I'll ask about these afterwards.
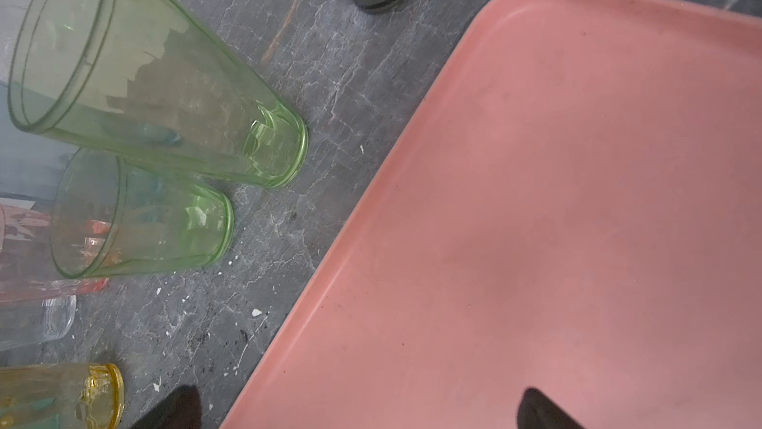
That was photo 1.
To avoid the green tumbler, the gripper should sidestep right.
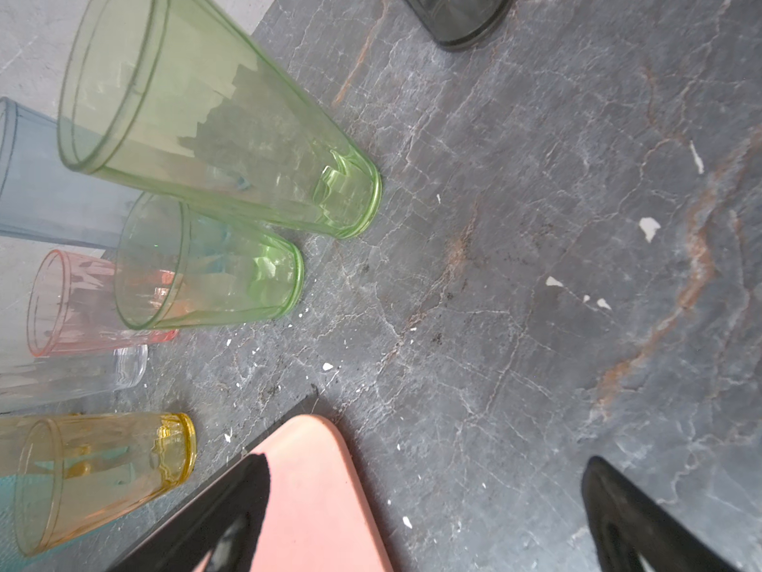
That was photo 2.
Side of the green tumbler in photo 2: left.
